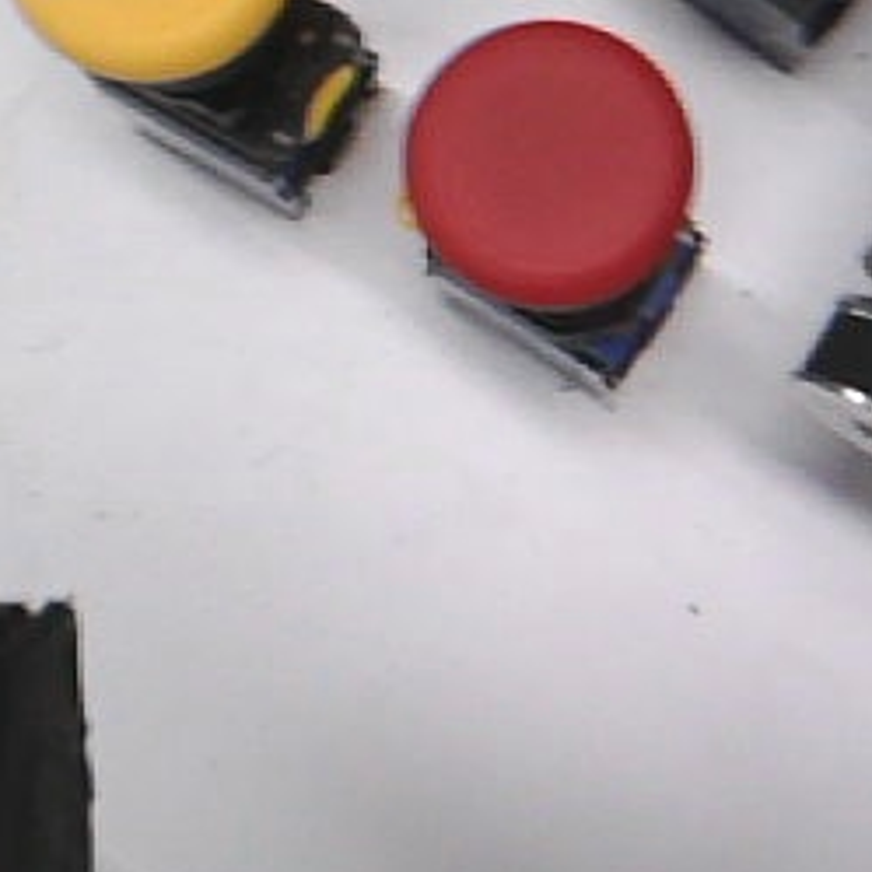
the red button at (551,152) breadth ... 3.6 cm
